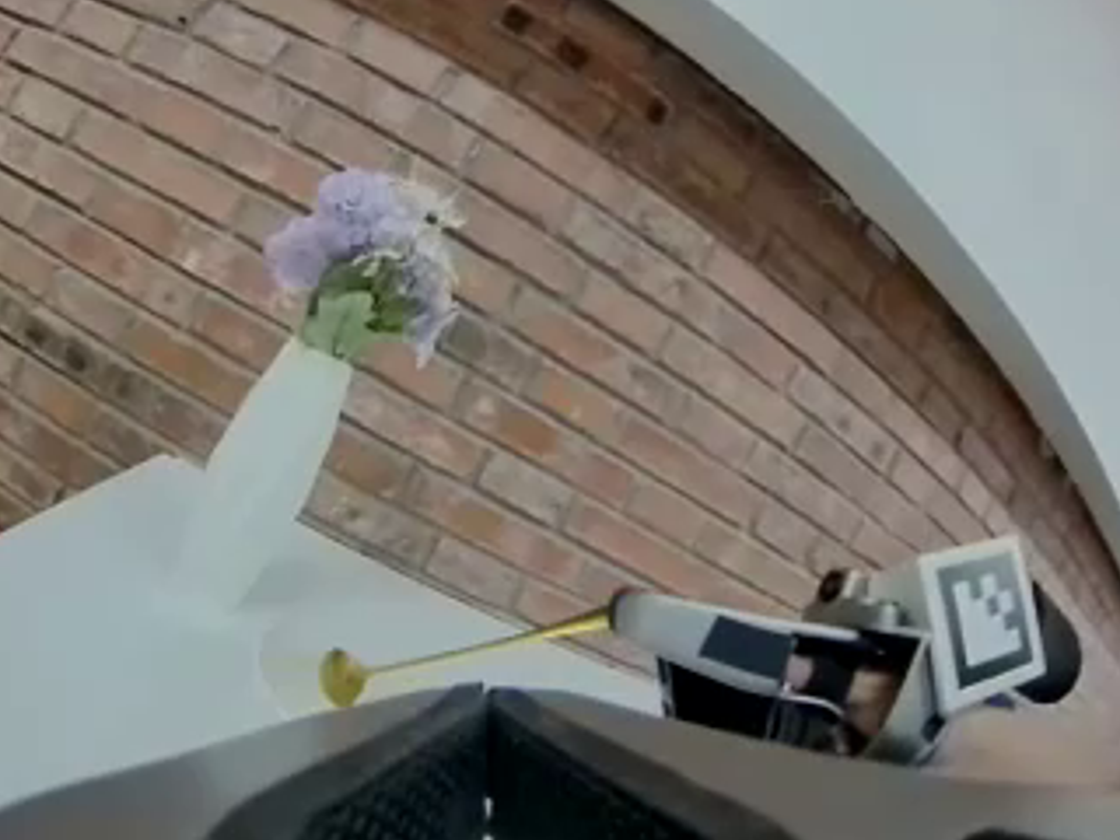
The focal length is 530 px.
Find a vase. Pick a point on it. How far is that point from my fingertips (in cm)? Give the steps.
Where the fingertips would meet: pixel (522, 668), depth ≈ 11.0 cm
Vase: pixel (271, 449), depth ≈ 34.5 cm
Ahead = object depth - fingertip depth = 34.5 - 11.0 = 23.5 cm
Right of the fingertips ≈ -15.5 cm
Down from the fingertips ≈ -3.7 cm
Total distance = sqrt(ahead^2 + right^2 + down^2) = sqrt(23.5^2 + (-15.5)^2 + (-3.7)^2) = 28.4 cm
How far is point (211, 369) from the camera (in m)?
0.551
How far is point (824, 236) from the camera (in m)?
0.615
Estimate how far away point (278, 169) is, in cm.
52.5
